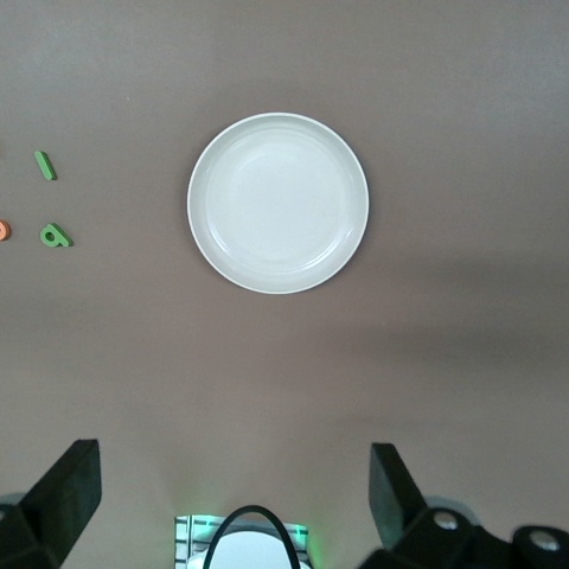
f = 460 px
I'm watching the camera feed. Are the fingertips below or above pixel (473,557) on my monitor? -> Above.
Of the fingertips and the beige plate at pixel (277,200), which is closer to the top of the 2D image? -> The beige plate at pixel (277,200).
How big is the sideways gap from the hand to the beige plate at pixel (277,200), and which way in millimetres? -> 24 mm right.
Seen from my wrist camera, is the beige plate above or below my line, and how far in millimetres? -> 114 mm up.
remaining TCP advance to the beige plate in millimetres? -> Around 370 mm.
